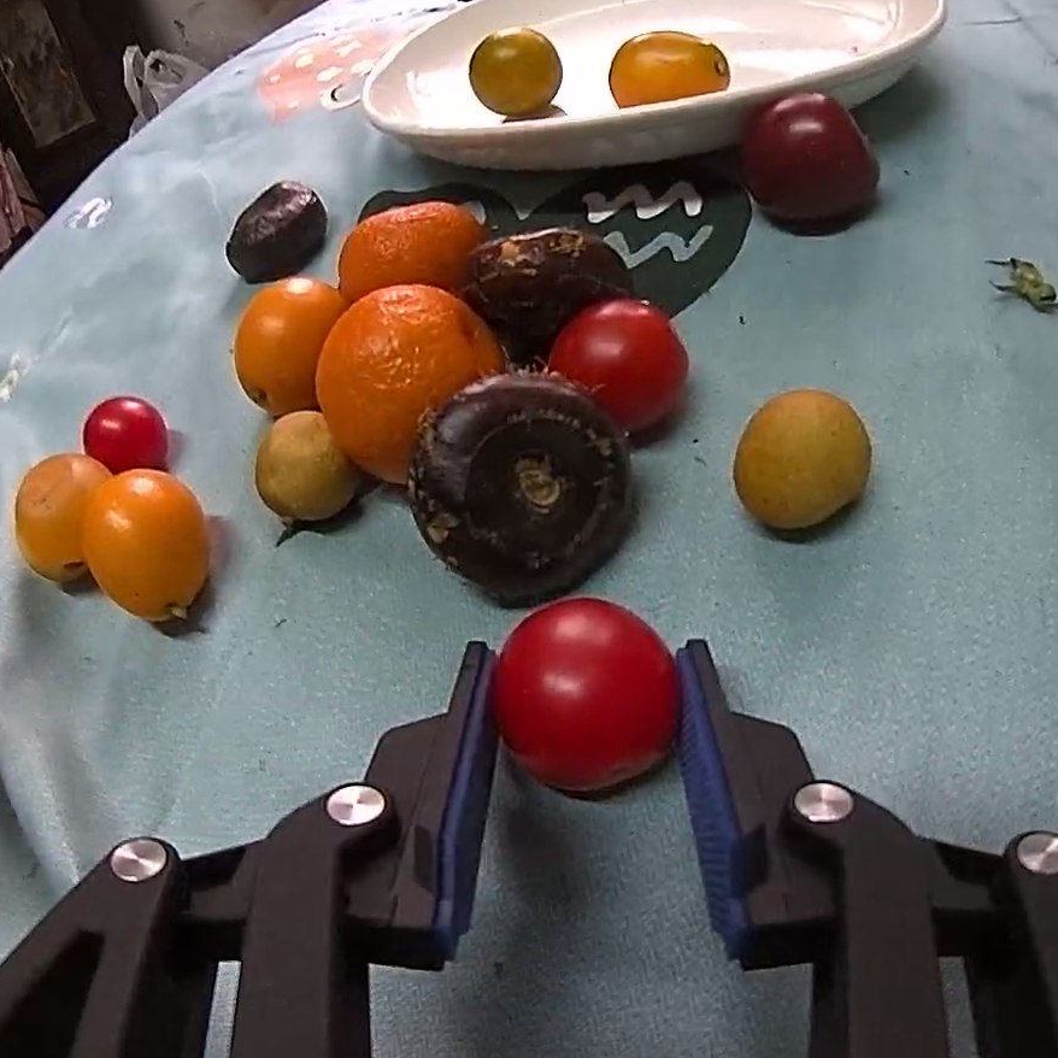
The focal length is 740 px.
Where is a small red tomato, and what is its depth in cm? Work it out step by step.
Position in the image: (585, 682)
Edge pixels: (545, 606), (624, 781)
Span in the image = √((624 − 545)² + (781 − 606)²) = 192 px
Actual span ≈ 3.0 cm
Depth = focal length × actual span ÷ span in the image = 740 × 3.0 ÷ 192 = 11.6 cm
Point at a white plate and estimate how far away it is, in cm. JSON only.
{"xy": [798, 13], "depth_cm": 30.2}
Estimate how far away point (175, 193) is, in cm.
36.3
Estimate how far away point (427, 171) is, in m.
0.281
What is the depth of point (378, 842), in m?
0.073
